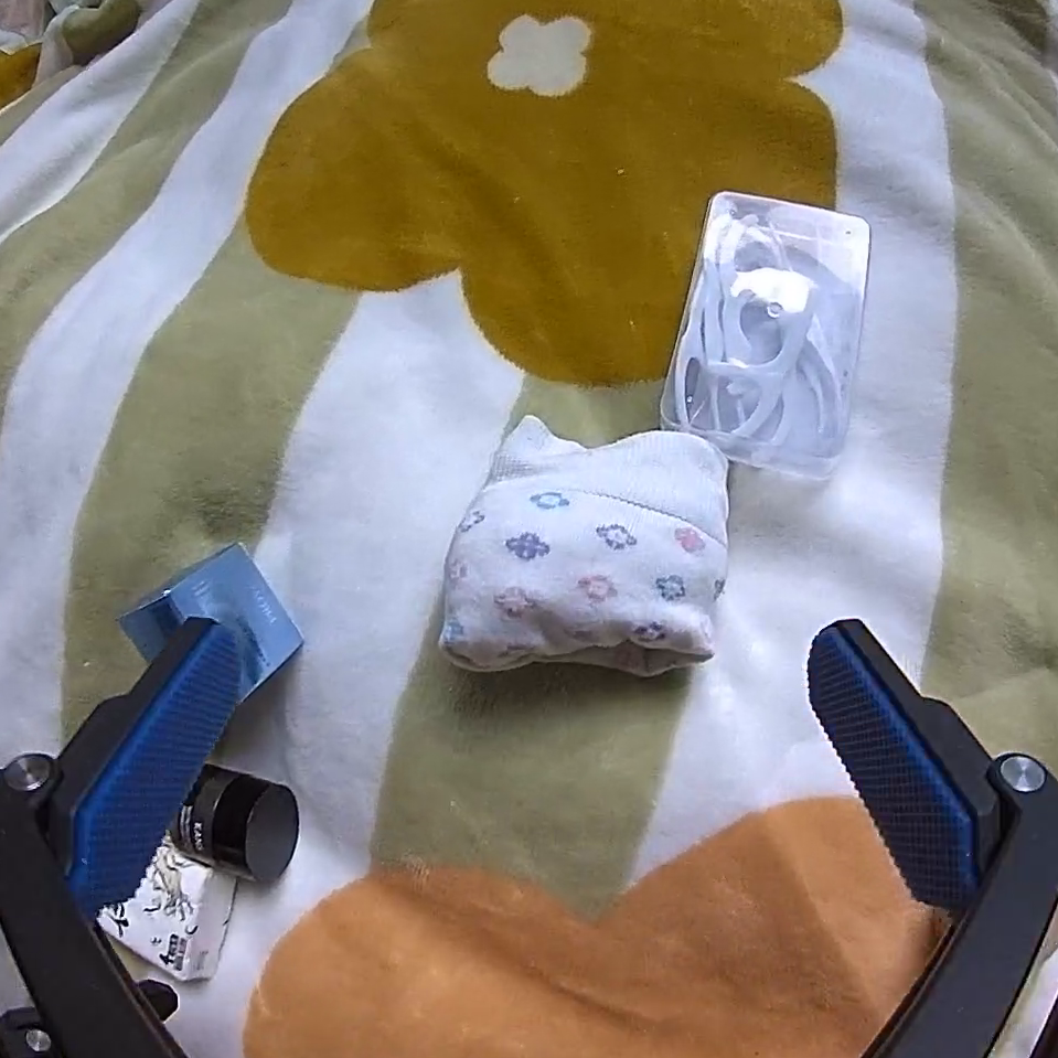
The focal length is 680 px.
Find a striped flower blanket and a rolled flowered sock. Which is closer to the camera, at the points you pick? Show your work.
Striped flower blanket: at (519, 147), depth ≈ 23.6 cm
Rolled flowered sock: at (584, 565), depth ≈ 14.4 cm
Depths: 14.4 < 23.6
Closer to the camera: rolled flowered sock
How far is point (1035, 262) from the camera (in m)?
0.177
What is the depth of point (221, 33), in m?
0.325
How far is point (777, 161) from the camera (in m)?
0.209
